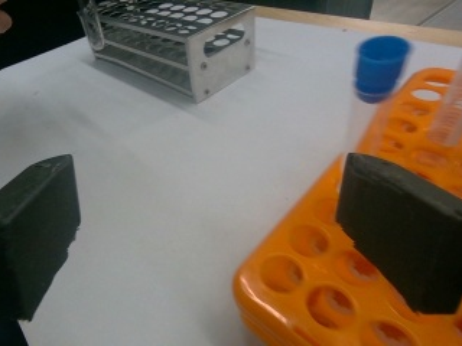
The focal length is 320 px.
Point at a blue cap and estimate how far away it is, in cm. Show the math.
Pixel: (384, 49)
Edges: (358, 61), (399, 75)
Span in pixels = sqrt((399 - 358)^2 + (75 - 61)^2) = 43 px
True span ≈ 1.4 cm
Depth = focal length * true span / span in pixels = 320 * 1.4 / 43 = 10.4 cm
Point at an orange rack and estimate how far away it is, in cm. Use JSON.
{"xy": [316, 299], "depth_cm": 13.1}
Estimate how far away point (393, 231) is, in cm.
7.6
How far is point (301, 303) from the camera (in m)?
0.129
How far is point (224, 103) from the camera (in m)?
0.345
